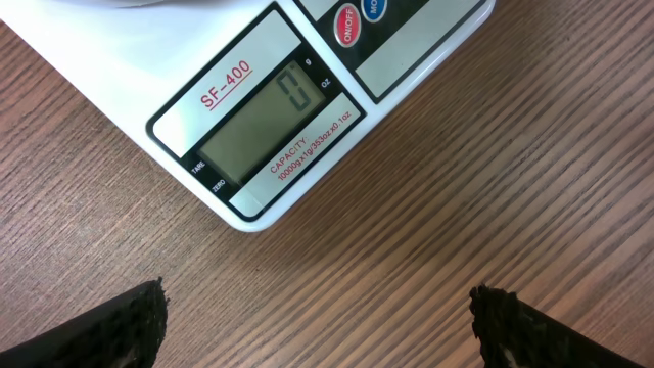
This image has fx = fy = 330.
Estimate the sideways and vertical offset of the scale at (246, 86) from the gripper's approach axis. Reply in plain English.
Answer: It's 3.0 centimetres to the left and 5.0 centimetres up in the gripper's frame.
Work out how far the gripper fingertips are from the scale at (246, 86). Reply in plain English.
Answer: The gap is 8.3 centimetres.
